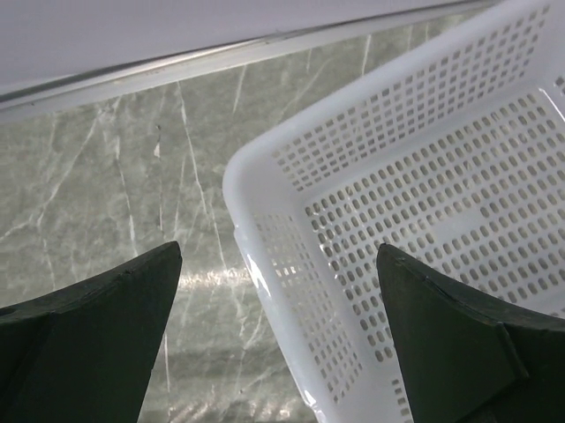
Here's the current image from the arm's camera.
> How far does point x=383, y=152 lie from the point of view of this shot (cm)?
35.6
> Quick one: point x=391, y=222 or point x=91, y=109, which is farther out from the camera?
point x=91, y=109
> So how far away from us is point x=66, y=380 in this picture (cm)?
7.6
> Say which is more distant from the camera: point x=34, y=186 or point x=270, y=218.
point x=34, y=186
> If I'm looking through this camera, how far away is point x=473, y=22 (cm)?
26.5
